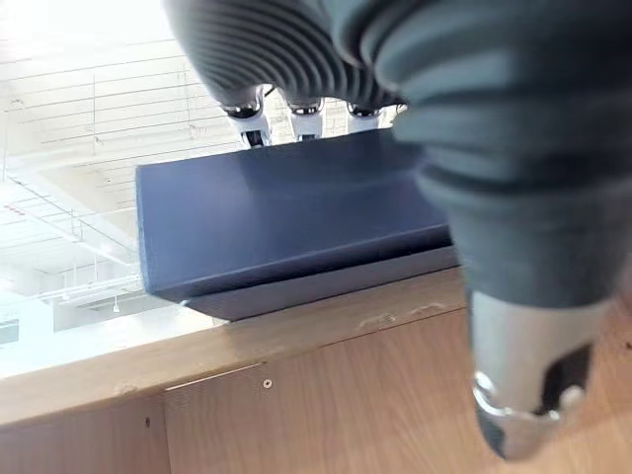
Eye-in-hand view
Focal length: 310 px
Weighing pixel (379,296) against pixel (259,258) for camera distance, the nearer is pixel (259,258).
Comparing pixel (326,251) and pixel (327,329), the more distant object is pixel (327,329).
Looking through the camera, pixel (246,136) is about 0.16 m away.
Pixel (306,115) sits 0.15 m from the camera.
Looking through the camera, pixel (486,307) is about 0.07 m away.
